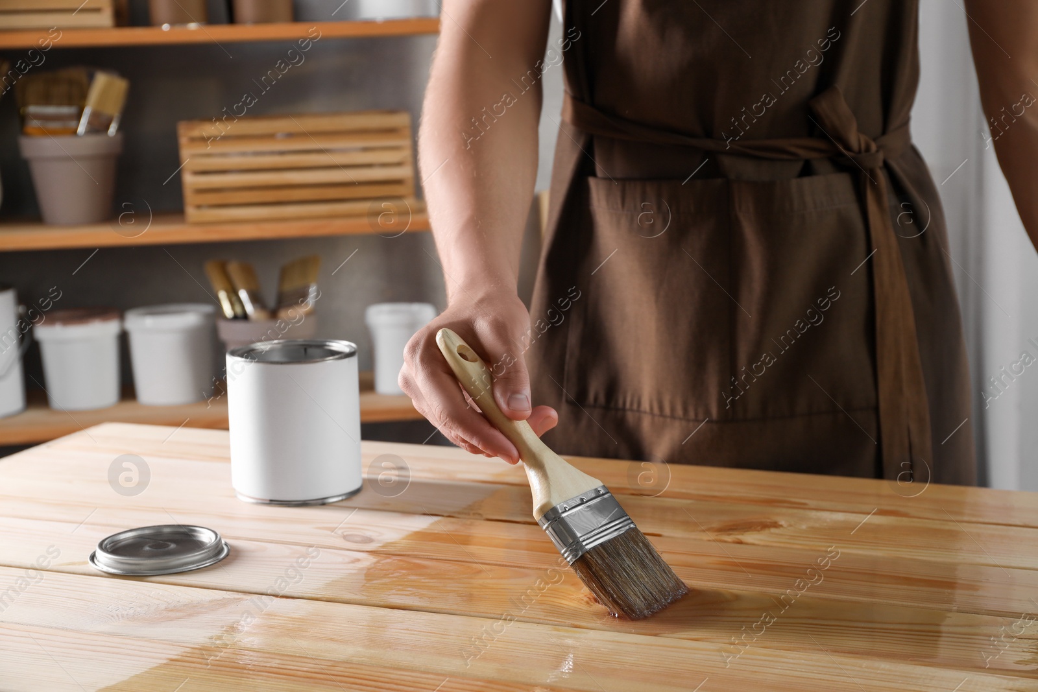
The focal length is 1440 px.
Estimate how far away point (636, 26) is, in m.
1.233
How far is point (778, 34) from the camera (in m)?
1.221
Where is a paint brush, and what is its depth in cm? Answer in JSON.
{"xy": [575, 508], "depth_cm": 94.9}
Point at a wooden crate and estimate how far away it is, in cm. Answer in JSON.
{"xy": [297, 165], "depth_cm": 184.7}
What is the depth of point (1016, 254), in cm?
173.1
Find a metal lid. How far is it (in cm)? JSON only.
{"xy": [159, 550], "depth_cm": 99.2}
